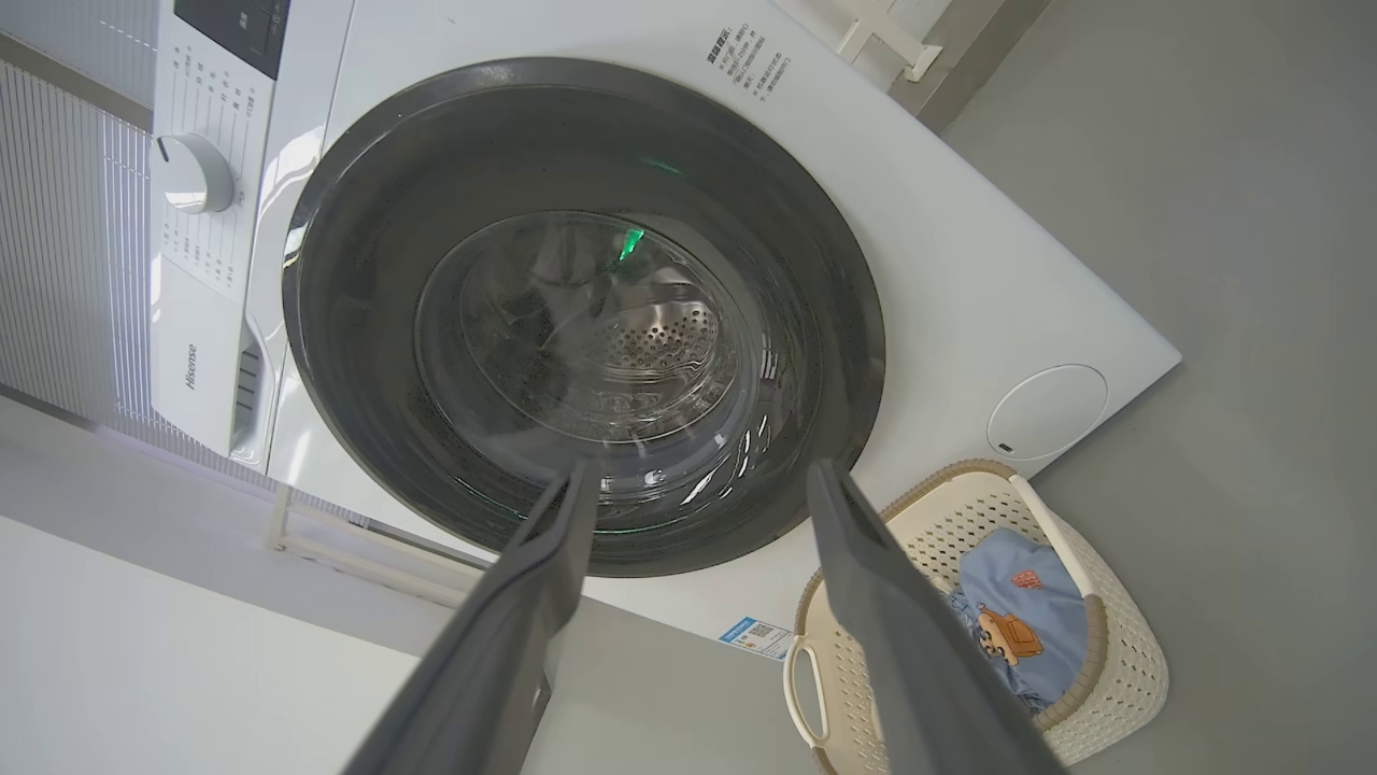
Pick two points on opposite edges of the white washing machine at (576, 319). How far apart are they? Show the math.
True size ~ 82.1 cm
Edges: (152, 319), (1140, 319)
Apparent size = 1140 - 152 = 988 px
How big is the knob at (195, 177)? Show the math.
True size ~ 5.3 cm
Edges: (192, 134), (199, 212)
Apparent size = sqrt((199 - 192)**2 + (212 - 134)**2) = 78 px
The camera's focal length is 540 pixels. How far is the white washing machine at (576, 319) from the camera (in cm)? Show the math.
Distance = focal length * true size / apparent size = 540 * 82.1 / 988 = 44.9 cm
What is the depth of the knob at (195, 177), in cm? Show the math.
Distance = focal length * true size / apparent size = 540 * 5.3 / 78 = 36.7 cm
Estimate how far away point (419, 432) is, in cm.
49.0
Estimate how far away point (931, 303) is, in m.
0.420
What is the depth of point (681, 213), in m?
0.364
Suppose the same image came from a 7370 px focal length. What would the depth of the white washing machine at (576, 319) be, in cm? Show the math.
Distance = focal length * true size / apparent size = 7370 * 82.1 / 988 = 612.4 cm
